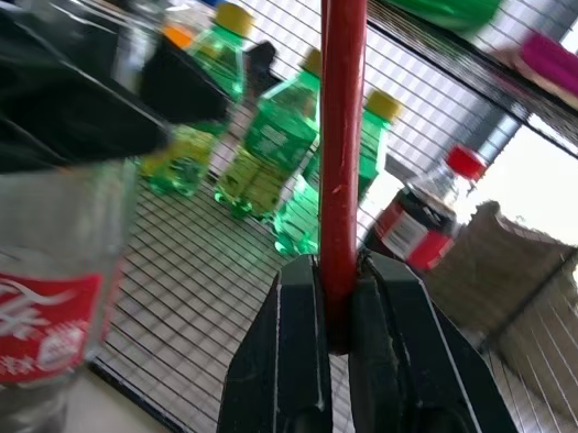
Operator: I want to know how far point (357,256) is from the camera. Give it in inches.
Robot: Point (357,256) sits about 3.6 in away.
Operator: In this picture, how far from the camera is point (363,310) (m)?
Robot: Estimated at 0.075 m.
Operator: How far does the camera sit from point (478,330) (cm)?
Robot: 42.2 cm from the camera.
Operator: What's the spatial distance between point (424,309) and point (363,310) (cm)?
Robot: 1.0 cm or so.
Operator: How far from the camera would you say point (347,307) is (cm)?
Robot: Depth: 8.4 cm.
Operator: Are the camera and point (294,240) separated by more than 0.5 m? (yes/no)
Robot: No
